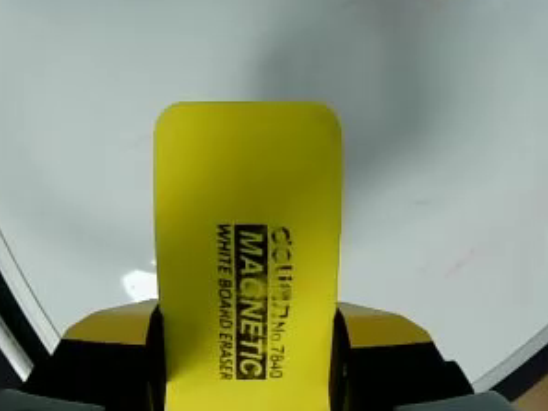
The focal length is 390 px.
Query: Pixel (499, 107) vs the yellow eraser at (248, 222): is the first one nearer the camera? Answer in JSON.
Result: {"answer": false}
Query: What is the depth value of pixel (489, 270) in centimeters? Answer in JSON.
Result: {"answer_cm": 22.5}
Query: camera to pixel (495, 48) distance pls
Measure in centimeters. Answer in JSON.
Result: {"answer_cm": 20.2}
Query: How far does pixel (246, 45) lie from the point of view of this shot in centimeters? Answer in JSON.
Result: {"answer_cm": 20.0}
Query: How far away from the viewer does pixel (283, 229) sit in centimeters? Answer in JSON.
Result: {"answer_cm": 9.3}
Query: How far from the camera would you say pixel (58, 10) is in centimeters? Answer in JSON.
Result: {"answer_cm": 19.4}
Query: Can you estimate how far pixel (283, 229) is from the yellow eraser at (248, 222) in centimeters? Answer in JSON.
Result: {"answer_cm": 0.9}
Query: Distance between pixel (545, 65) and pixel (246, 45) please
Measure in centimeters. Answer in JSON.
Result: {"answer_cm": 20.1}
